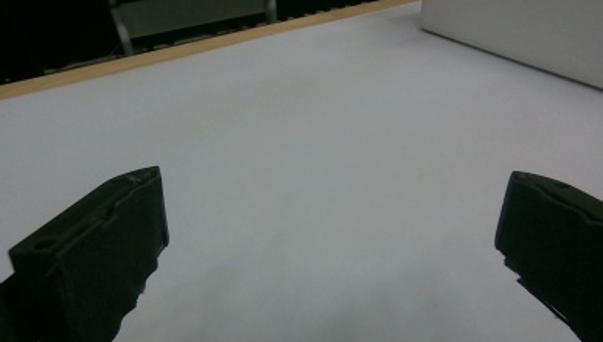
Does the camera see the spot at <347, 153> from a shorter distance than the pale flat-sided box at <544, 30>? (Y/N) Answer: Y.
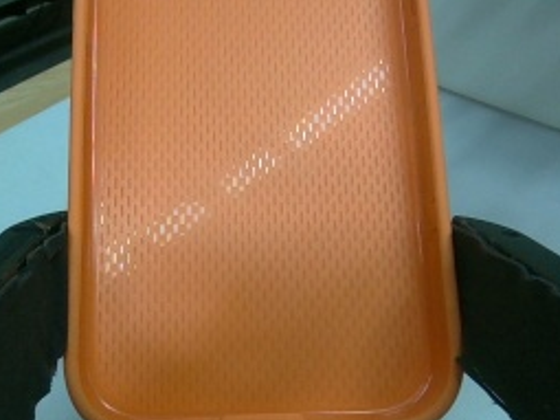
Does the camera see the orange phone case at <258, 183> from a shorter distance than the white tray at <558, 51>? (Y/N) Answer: Y.
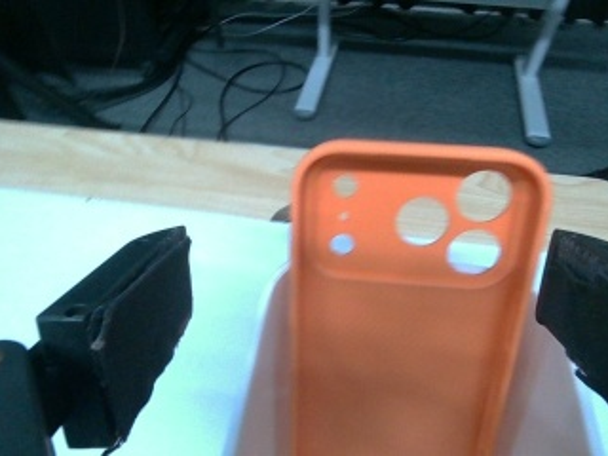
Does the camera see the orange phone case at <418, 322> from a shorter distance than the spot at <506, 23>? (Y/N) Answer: Y.
